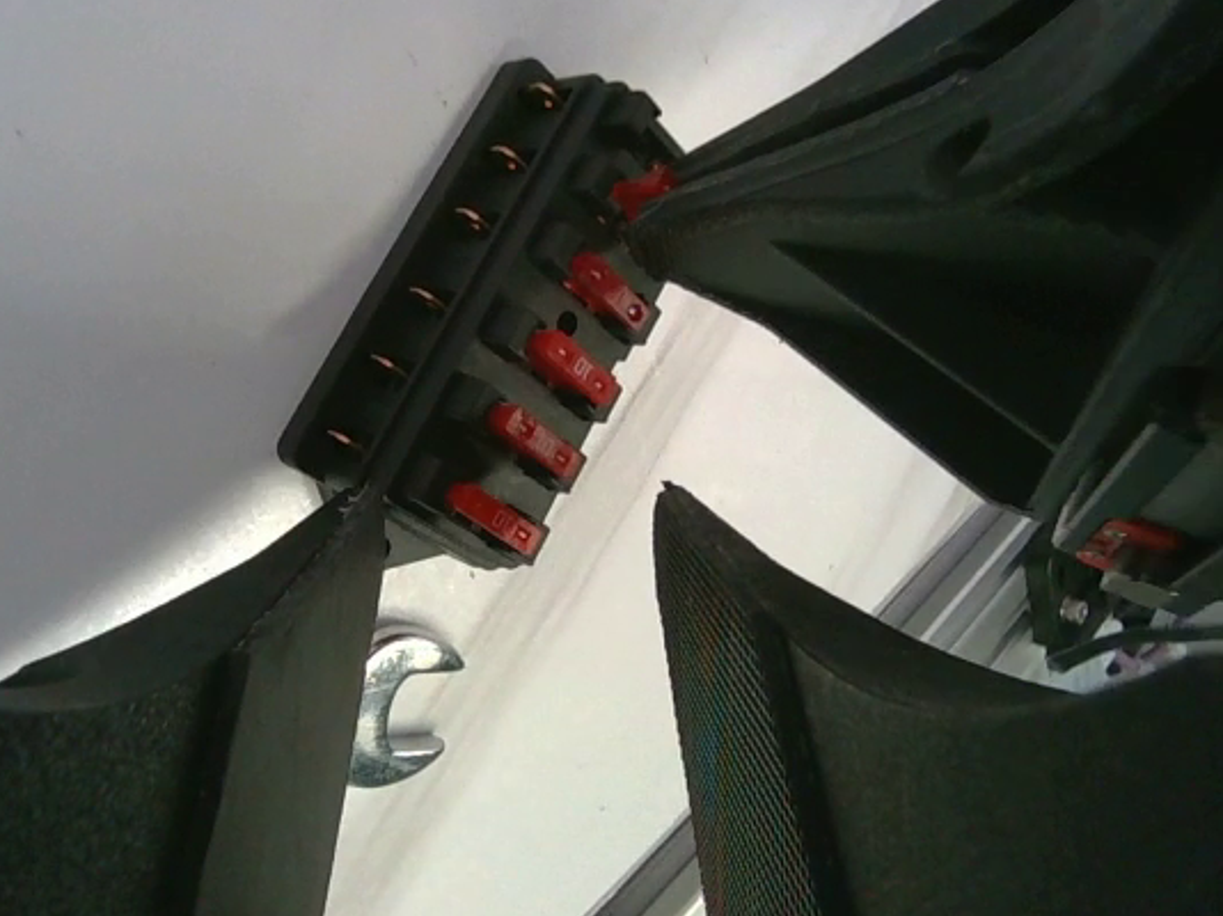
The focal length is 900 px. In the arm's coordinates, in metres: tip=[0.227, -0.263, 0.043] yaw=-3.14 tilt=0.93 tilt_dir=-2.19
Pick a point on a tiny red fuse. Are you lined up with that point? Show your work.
Tiny red fuse: at (555, 356)
Where the gripper would land, going straight down: (480, 496)
Error right in the picture ≈ 0.011 m
Error up in the picture ≈ 0.023 m
Picture right, in the arm's axes = (cos(yaw), sin(yaw)) = (cos(-3.14), sin(-3.14)) = (-1.000, -0.002)
Picture up, in the arm's axes = (-sin(yaw), cos(yaw)) = (0.002, -1.000)
Move = error right × picture right + error up × picture up = 0.011 × (-1.000, -0.002) + 0.023 × (0.002, -1.000) = (-0.011, -0.023) m
Goal = tip + move = (0.227, -0.263) + (-0.011, -0.023) = (0.216, -0.286) m
Distance to move = √((-0.011)² + (-0.023)²) = 0.025 m
Lined up (within 0.02 m)? 0.025 ≥ 0.02, so no
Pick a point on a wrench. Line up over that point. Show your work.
Wrench: at (404, 653)
Where the gripper would land, going straight down: (480, 496)
Error right in the picture ≈ 0.002 m
Error up in the picture ≈ -0.040 m
Picture right, in the arm's axes = (cos(yaw), sin(yaw)) = (cos(-3.14), sin(-3.14)) = (-1.000, -0.002)
Picture up, in the arm's axes = (-sin(yaw), cos(yaw)) = (0.002, -1.000)
Move = error right × picture right + error up × picture up = 0.002 × (-1.000, -0.002) + (-0.040) × (0.002, -1.000) = (-0.002, 0.040) m
Goal = tip + move = (0.227, -0.263) + (-0.002, 0.040) = (0.225, -0.223) m
Distance to move = √((-0.002)² + 0.040²) = 0.040 m
Lined up already (within 0.02 m)? 0.040 ≥ 0.02, so no
